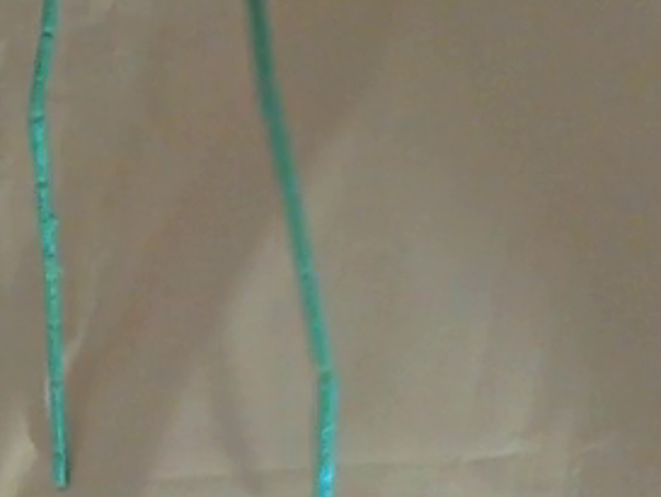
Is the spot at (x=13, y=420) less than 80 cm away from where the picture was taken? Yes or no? Yes.
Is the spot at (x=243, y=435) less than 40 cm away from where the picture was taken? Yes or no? Yes.
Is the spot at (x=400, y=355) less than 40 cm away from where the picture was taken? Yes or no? Yes.
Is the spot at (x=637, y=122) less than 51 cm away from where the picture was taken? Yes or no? Yes.
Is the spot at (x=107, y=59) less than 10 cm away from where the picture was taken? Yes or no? No.
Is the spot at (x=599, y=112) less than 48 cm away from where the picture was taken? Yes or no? Yes.
